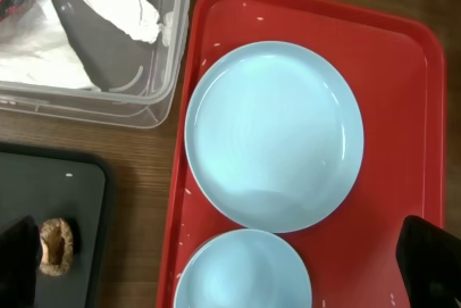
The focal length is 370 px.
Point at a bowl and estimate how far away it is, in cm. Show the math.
Position in the image: (245, 272)
Edges: (184, 268), (306, 268)
Size in the image = 306 − 184 = 122 px
Physical size ≈ 10.8 cm
Distance from the camera = focal length × physical size / size in the image = 370 × 10.8 / 122 = 32.8 cm
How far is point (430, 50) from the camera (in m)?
0.43
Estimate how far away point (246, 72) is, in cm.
37.4
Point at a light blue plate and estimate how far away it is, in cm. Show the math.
Position in the image: (275, 139)
Edges: (274, 42), (274, 232)
Size in the image = 232 − 42 = 190 px
Physical size ≈ 18.4 cm
Distance from the camera = focal length × physical size / size in the image = 370 × 18.4 / 190 = 35.8 cm
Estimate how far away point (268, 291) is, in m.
0.34
